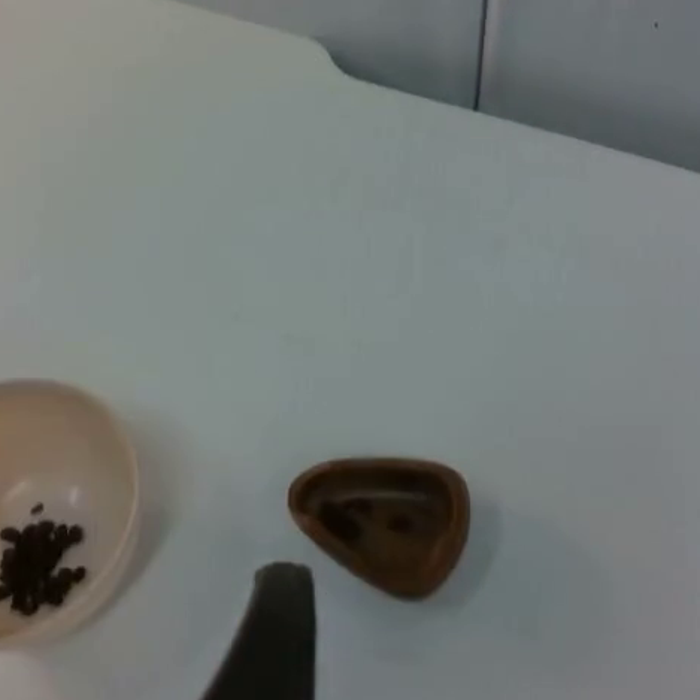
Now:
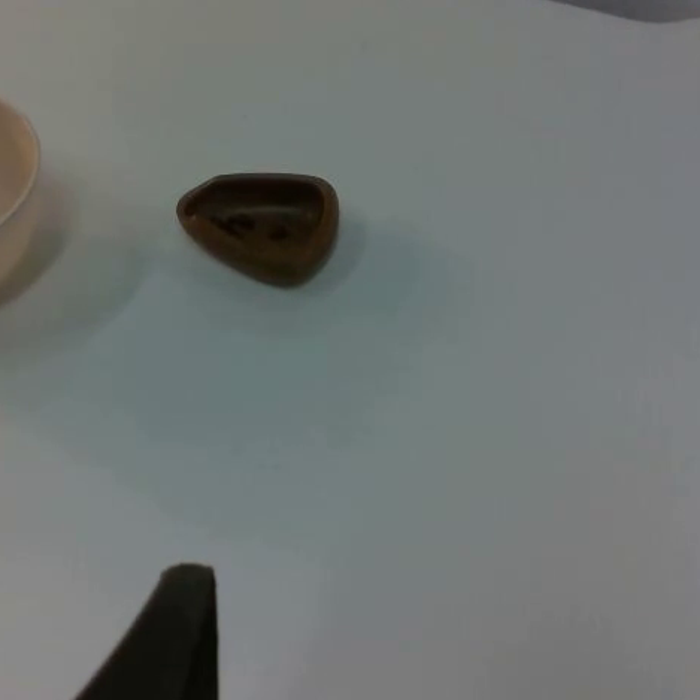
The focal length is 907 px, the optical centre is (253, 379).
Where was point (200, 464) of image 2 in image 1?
out of view
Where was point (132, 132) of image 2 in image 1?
[235, 371]
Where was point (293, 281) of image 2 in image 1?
[420, 592]
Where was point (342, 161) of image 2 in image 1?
[468, 415]
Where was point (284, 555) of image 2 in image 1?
out of view
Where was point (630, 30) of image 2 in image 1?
out of view
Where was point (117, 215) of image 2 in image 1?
[223, 489]
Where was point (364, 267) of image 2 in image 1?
[500, 571]
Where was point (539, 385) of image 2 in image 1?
out of view
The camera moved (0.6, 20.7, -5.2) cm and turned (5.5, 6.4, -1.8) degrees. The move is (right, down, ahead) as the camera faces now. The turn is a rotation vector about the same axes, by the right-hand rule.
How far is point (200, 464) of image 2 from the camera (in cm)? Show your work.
In image 1: out of view, so can't triangulate
Estimated depth ≈ 43.9 cm
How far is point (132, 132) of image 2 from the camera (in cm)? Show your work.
In image 1: (235, 371)
Lens distortion: small
Corrected for the turn = (235, 371) rotated by (-5.5, -6.4, 1.8) degrees = (132, 456)
Parallax in y = 456 − 132 = 324 px
Pixels from centre = 456 − 379 = 77 px
Depth = (focal length × move down − pixels from centre × move ahead) / parallax = (907 × 20.7 − 77 × (-5.2)) / 324 = (18774.9 − (-400.4)) / 324 = 19175.3 / 324 = 59.2 cm
